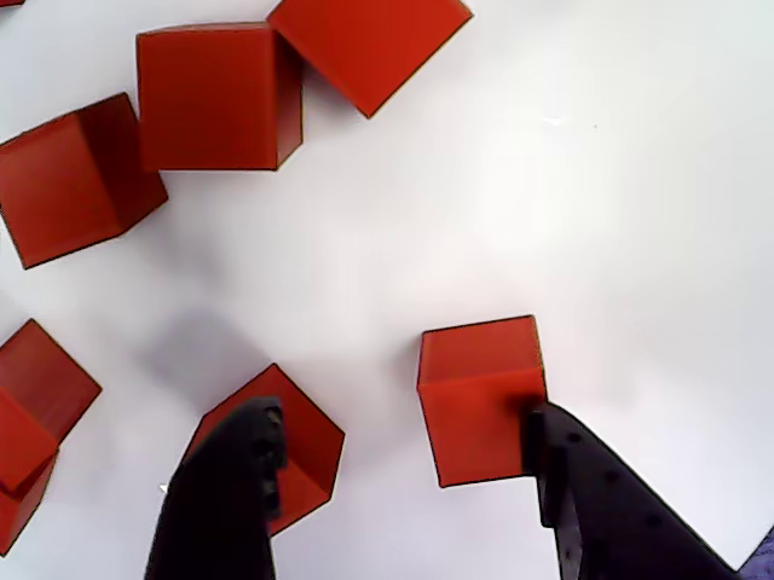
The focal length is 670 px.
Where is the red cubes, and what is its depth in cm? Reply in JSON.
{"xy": [480, 396], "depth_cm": 11.1}
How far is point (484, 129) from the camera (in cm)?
11.4
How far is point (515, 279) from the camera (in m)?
0.12
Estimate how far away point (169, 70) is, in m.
0.09
